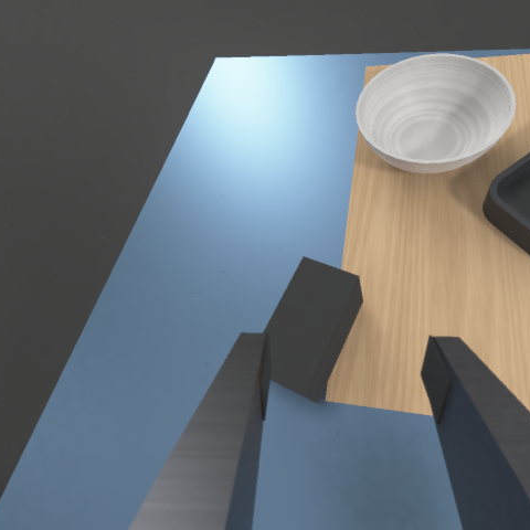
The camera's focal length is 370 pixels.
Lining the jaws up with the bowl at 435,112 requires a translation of 10.8 cm right and 1.3 cm up.
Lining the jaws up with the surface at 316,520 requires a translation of 0.4 cm left and 19.0 cm down.
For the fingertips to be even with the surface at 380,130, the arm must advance 29.5 cm.
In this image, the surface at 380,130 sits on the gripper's right.
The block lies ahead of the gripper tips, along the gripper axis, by 11.9 cm.
